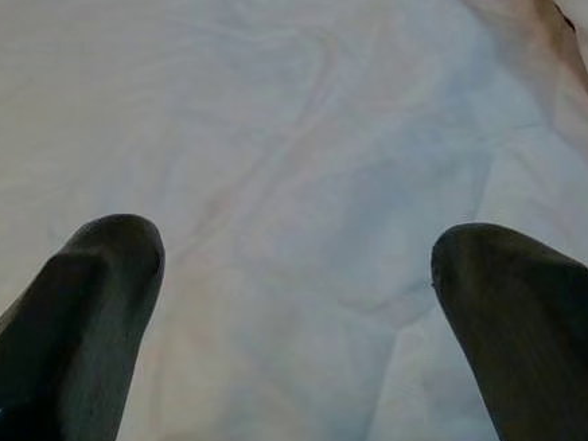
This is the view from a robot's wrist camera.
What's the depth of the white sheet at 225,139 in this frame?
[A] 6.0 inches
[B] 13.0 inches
B
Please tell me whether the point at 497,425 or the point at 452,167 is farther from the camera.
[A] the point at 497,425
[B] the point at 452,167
B
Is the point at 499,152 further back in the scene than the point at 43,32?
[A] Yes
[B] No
B
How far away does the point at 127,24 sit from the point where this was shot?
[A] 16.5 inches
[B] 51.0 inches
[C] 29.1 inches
A
